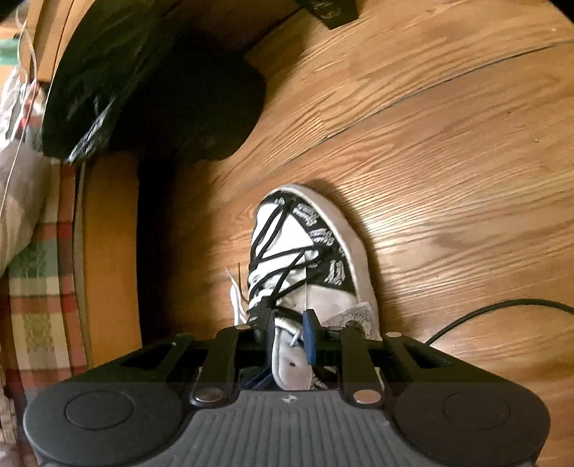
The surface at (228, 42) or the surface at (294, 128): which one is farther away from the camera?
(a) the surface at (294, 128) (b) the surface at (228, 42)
(b)

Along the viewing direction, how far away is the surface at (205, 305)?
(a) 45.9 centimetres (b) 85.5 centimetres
(a)

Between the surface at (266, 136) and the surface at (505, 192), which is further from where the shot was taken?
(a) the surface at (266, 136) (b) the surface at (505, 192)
(a)

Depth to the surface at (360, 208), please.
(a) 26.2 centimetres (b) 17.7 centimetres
(a)

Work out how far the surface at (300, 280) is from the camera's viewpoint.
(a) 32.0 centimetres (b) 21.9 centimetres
(b)

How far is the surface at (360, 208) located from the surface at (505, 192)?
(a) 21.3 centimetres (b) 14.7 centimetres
(b)

